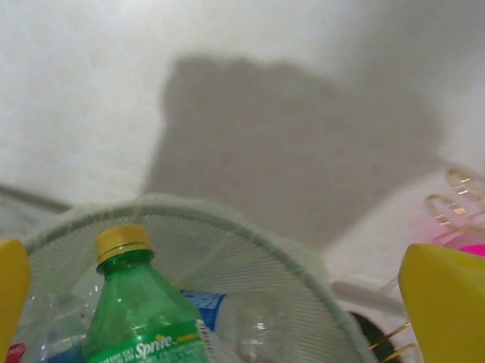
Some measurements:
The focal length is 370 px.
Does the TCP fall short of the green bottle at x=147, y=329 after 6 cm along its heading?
no
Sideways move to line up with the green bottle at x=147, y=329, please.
3.0 cm to the left
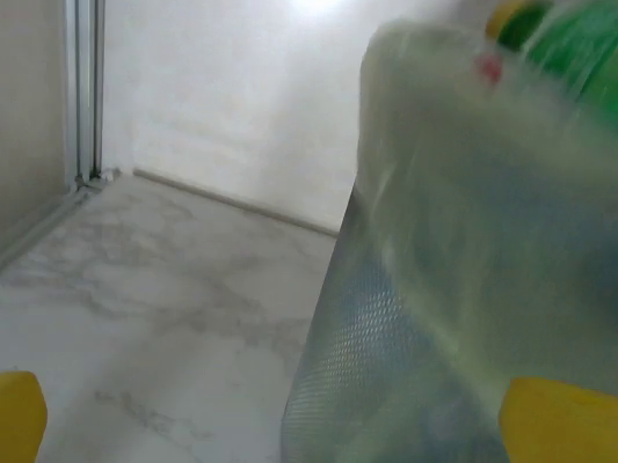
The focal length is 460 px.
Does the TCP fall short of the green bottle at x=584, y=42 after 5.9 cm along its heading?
yes
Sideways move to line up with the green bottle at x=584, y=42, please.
12.8 cm to the right
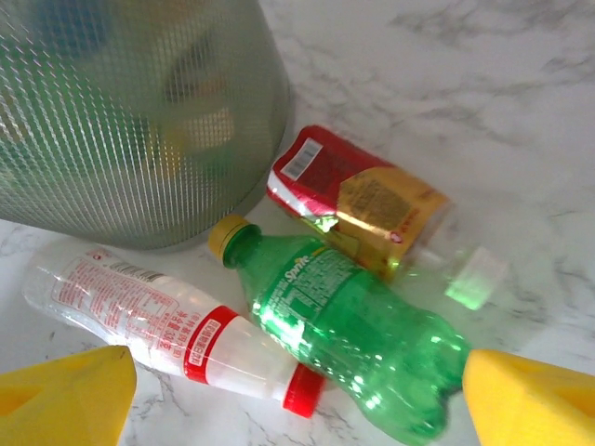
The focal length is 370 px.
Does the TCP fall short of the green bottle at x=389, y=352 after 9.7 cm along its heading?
no
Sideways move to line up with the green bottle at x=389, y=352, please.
4.1 cm to the right
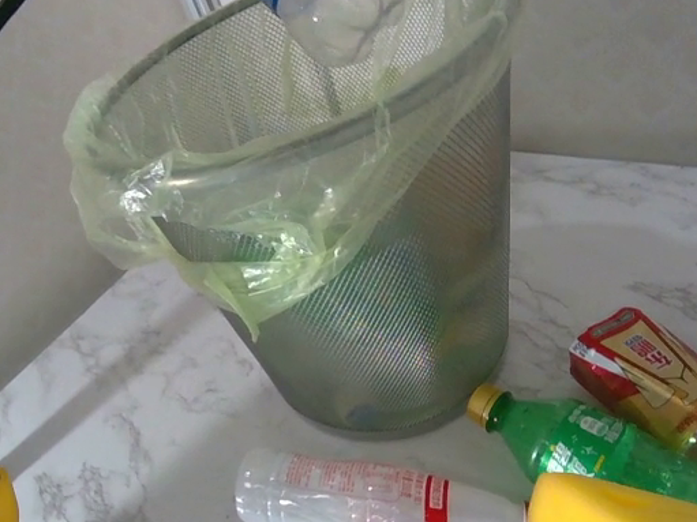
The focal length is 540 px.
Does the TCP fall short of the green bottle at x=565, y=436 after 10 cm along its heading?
yes
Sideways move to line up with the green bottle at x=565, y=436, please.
17.5 cm to the right
